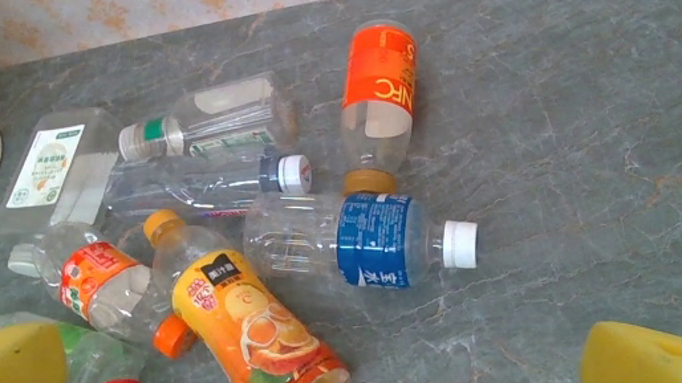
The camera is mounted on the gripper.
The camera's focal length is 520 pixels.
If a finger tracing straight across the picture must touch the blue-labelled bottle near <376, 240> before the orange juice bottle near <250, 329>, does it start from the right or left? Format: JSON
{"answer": "right"}
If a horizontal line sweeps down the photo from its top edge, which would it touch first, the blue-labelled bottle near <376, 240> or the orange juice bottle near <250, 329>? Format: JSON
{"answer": "the blue-labelled bottle"}
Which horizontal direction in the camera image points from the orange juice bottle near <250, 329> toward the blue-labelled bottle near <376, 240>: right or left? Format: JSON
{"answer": "right"}
